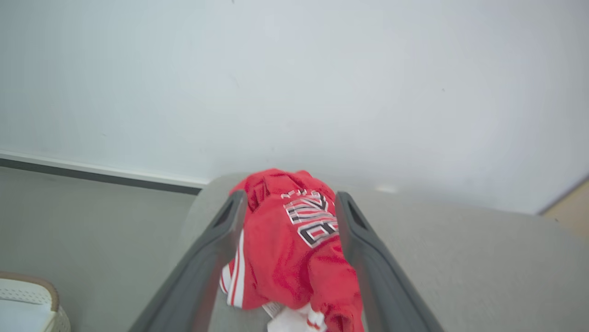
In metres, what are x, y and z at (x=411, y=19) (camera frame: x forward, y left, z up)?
(0.432, -0.233, 0.325)

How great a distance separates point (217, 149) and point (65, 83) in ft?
1.30

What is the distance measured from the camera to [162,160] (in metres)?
0.69

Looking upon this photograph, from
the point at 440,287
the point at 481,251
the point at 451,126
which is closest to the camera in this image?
the point at 440,287

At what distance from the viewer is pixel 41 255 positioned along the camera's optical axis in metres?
0.55

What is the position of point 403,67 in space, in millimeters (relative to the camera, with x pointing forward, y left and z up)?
(491, -243, 259)

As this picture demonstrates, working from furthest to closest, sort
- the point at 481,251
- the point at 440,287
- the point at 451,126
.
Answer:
the point at 451,126, the point at 481,251, the point at 440,287

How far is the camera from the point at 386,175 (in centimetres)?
70.0

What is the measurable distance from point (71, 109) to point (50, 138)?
154mm

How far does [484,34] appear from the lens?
0.44m

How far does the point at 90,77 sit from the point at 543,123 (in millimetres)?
1145

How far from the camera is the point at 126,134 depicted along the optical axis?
0.63 m

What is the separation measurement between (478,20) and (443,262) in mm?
471

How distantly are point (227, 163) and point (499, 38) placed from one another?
717 millimetres

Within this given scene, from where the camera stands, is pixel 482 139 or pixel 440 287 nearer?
pixel 440 287

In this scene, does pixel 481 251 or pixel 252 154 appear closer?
pixel 481 251

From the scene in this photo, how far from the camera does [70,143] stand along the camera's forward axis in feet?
2.14

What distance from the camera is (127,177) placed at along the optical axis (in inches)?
28.57

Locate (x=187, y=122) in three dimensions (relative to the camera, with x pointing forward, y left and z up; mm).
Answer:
(602, 287, 164)

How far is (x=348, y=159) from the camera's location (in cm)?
66.6

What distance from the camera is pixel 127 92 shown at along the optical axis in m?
0.55

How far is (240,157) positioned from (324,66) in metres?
0.34
